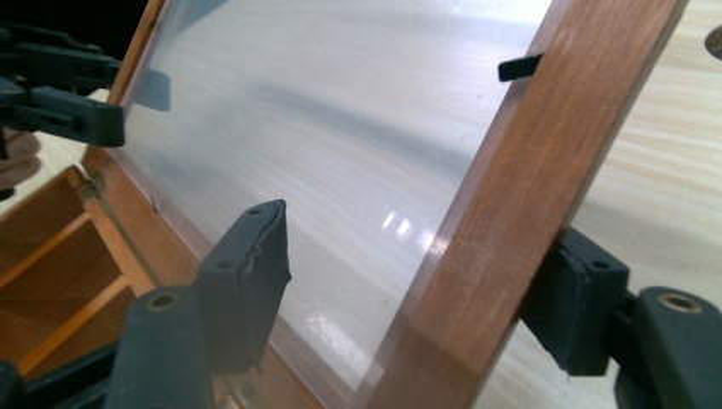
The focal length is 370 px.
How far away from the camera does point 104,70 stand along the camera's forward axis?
24.3cm

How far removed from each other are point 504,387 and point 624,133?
13.9cm

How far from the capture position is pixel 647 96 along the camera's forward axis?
19.4 centimetres

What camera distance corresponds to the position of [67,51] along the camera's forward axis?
240mm

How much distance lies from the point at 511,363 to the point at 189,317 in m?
0.121

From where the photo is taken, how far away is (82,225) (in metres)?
0.199

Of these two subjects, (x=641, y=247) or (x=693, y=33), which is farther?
(x=693, y=33)

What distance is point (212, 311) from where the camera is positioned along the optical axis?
6.7 centimetres

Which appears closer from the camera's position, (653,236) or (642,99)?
(653,236)

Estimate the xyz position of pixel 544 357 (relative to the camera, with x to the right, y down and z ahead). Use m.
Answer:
(0.067, 0.056, 0.134)

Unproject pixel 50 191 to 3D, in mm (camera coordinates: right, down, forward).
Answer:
(-192, -8, 227)

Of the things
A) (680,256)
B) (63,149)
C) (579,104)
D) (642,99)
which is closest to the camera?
(579,104)

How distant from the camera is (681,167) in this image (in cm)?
16.4

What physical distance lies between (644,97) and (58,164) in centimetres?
47.3

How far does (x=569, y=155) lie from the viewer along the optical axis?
71 millimetres

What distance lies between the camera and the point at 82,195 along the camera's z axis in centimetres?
20.4

